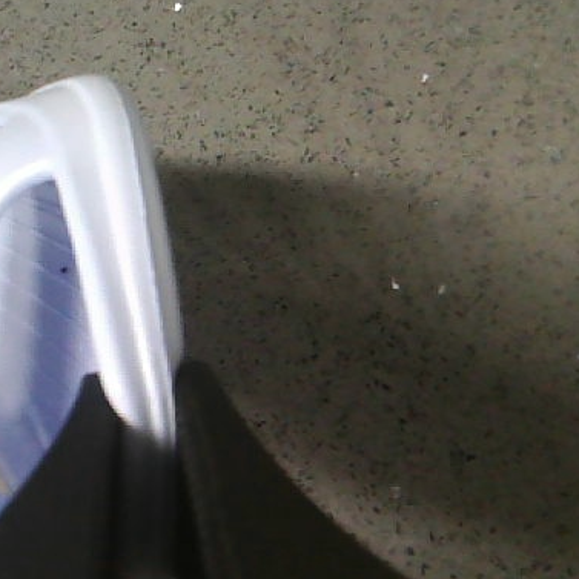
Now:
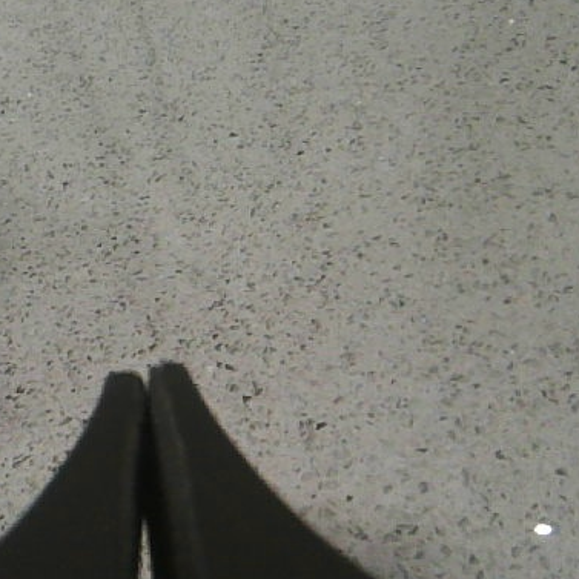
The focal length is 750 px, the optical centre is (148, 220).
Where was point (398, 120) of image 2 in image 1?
[578, 95]
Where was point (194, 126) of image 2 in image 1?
[347, 90]
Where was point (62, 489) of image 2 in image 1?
on the gripper
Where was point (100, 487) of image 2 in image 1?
on the gripper
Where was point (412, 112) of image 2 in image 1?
out of view
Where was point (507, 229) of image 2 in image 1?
out of view
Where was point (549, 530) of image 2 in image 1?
out of view
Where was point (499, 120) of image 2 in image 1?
out of view
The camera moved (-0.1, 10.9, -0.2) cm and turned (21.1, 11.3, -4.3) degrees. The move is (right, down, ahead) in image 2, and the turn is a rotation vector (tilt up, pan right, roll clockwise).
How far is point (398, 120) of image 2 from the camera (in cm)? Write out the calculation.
Match in image 1: (578, 95)
Lens distortion: small
Corrected for the turn = (578, 95) rotated by (-21.1, -11.3, 4.3) degrees = (400, 399)
Shift in y = 399 - 120 = 279 px
Pixels from centre = 399 - 220 = 179 px
Depth = (focal length · move down - pixels from centre · move ahead) / shift = (750 · 10.9 - 179 · (-0.2)) / 279 = (8175 - (-35.8)) / 279 = 8210.8 / 279 = 29.4 cm
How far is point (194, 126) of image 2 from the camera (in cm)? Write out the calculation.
Match in image 1: (347, 90)
Lens distortion: small
Corrected for the turn = (347, 90) rotated by (-21.1, -11.3, 4.3) degrees = (193, 379)
Shift in y = 379 - 126 = 253 px
Pixels from centre = 379 - 220 = 159 px
Depth = (focal length · move down - pixels from centre · move ahead) / shift = (750 · 10.9 - 159 · (-0.2)) / 253 = (8175 - (-31.8)) / 253 = 8206.8 / 253 = 32.4 cm
